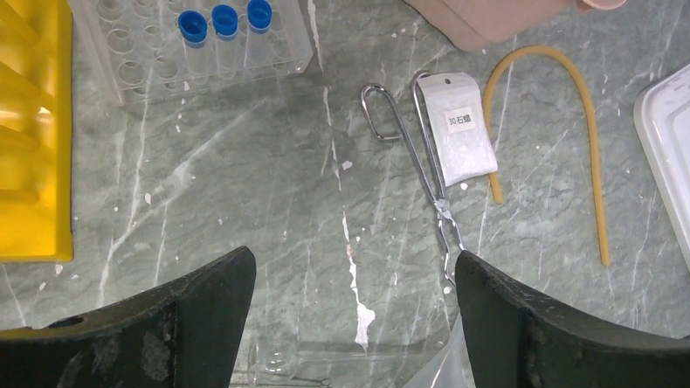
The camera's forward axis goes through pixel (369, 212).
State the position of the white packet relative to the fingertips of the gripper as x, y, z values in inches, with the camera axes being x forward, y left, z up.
(7.1, -3.0, 4.8)

